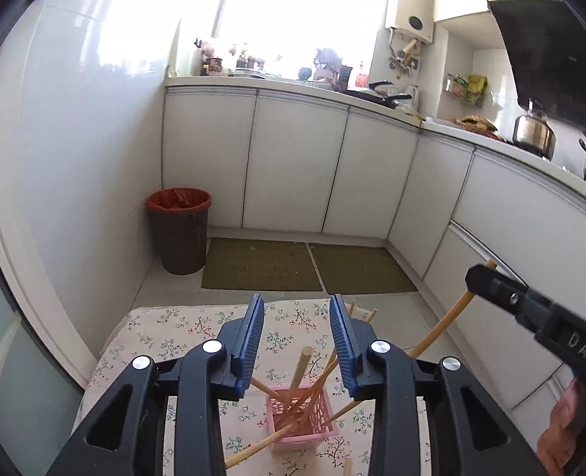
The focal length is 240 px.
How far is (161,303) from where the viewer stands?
76.3cm

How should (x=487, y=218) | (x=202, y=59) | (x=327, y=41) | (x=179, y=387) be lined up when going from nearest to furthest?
1. (x=179, y=387)
2. (x=487, y=218)
3. (x=202, y=59)
4. (x=327, y=41)

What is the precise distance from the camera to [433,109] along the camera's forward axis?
3.932 ft

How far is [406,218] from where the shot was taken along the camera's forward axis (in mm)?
1147

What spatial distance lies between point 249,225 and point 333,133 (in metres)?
0.586

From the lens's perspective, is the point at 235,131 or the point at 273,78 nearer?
the point at 235,131

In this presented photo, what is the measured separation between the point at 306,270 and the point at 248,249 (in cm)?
29.8

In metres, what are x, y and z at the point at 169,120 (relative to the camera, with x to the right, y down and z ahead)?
(-0.529, -0.502, 0.839)

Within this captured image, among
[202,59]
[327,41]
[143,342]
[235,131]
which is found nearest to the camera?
[143,342]

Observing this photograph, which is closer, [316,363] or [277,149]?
[316,363]

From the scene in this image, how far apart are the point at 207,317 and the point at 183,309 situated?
0.190 feet

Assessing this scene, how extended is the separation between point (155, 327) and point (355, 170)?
1.022 m

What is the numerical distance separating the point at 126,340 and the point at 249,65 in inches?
62.19

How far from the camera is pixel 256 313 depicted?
10.6cm

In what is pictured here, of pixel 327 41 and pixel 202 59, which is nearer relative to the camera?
pixel 202 59

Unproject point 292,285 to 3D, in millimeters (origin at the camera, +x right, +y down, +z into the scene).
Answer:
(-1, 196, 977)

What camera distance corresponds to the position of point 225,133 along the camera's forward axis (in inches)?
36.04

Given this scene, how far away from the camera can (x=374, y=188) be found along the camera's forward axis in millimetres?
1143

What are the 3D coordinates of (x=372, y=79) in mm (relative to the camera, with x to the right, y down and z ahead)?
(532, -1085, 1316)

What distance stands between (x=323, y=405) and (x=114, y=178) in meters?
0.753

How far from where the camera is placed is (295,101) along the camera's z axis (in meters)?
0.887

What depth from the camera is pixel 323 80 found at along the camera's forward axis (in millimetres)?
1243

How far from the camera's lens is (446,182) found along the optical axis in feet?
2.800
